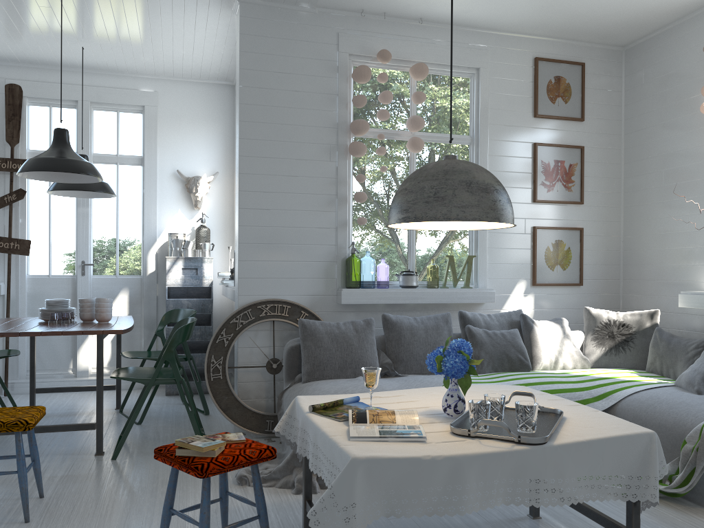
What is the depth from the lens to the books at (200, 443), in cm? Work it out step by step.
Edges: (179, 438), (221, 447)
Physical span across the line of sight ≈ 19.2 cm
Apparent span = sqrt((221 - 179)^2 + (447 - 438)^2) = 43 px
Focal length ≈ 610 px
Distance = focal length * physical span / apparent span = 610 * 19.2 / 43 = 272.4 cm
